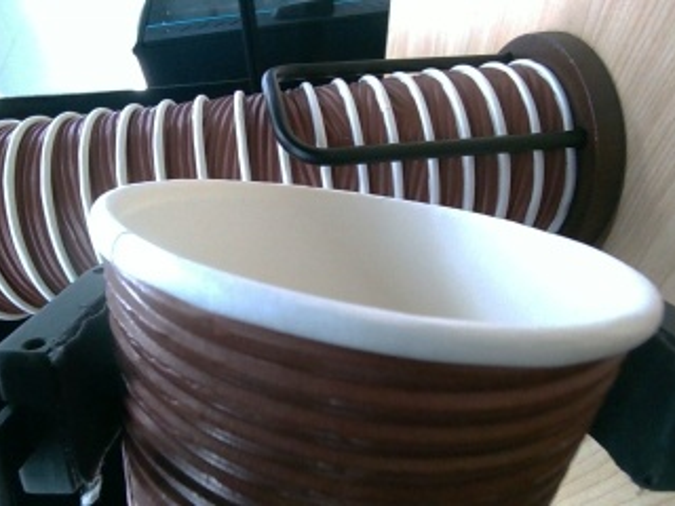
**What distance is there between the brown ribbed paper cup @ (363, 348) and pixel (72, 232)? (Use missing if it's out of view.)**
158 millimeters

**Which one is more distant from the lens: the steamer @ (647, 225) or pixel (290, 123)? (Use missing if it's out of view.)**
missing

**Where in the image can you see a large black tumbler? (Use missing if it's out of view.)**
missing

